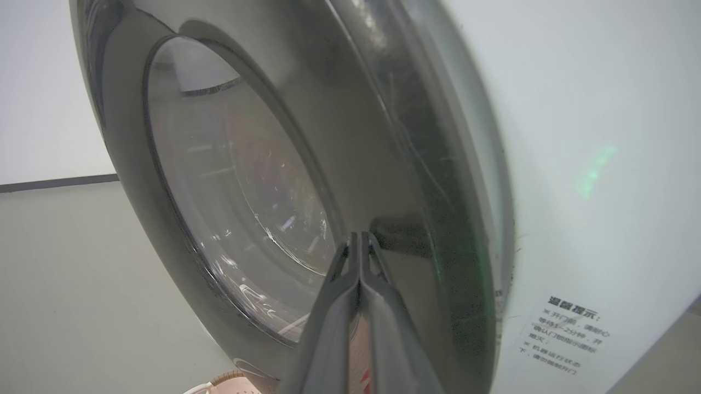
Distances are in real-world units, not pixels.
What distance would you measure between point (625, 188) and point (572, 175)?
2.2 centimetres

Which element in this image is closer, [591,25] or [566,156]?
[591,25]

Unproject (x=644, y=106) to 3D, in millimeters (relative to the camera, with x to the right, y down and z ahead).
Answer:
(118, -46, 101)

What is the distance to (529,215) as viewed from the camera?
15.2 centimetres

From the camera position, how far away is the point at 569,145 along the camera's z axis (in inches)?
5.00

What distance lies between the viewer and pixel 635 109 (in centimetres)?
10.3

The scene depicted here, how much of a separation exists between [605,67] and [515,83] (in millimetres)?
35

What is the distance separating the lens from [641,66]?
96 millimetres

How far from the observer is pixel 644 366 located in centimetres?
12.5

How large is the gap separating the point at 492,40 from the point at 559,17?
28 mm

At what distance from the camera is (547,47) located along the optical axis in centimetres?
11.6

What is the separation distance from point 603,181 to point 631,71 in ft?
0.159

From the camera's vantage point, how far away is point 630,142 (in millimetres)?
110

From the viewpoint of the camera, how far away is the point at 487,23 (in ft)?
0.410

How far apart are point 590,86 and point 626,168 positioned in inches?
1.58

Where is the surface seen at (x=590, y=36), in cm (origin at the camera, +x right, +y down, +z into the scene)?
(9.8, -7.5, 10.3)

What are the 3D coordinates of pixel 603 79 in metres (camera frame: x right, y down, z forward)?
(0.107, -0.060, 0.107)

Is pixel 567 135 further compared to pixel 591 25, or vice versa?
pixel 567 135

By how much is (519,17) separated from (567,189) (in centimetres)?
8.6

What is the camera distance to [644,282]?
12.2 centimetres
